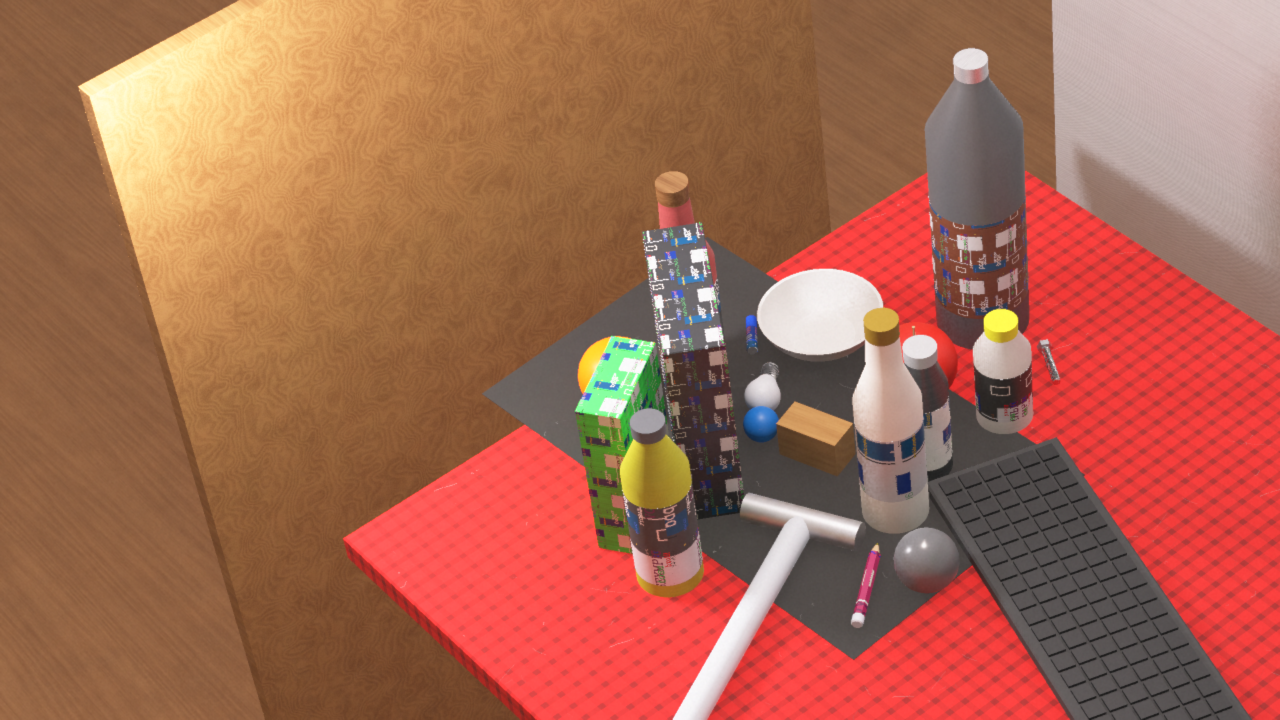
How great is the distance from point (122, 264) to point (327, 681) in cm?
127.0

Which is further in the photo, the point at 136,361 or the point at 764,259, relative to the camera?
the point at 136,361

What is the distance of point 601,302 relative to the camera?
3346 mm

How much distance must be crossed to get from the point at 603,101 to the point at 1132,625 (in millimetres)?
854

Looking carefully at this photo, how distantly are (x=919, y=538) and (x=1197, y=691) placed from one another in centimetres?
27.1

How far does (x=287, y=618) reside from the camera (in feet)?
10.761

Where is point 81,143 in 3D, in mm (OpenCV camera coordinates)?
(-834, -323, 4690)

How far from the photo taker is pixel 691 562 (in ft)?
8.993

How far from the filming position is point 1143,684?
260.8 cm

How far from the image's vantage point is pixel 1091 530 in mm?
2739

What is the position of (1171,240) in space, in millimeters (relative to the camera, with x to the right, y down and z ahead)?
(539, -121, 3188)

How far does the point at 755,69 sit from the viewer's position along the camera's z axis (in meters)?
3.315

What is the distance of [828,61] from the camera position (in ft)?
15.213

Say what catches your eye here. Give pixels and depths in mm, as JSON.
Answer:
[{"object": "box", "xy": [695, 365], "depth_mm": 2692}]

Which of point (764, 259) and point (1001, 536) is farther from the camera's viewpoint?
point (764, 259)

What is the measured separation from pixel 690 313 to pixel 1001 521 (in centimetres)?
33.1

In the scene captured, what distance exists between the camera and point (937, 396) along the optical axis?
9.041ft

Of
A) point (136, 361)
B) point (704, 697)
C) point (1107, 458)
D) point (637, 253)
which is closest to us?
point (704, 697)
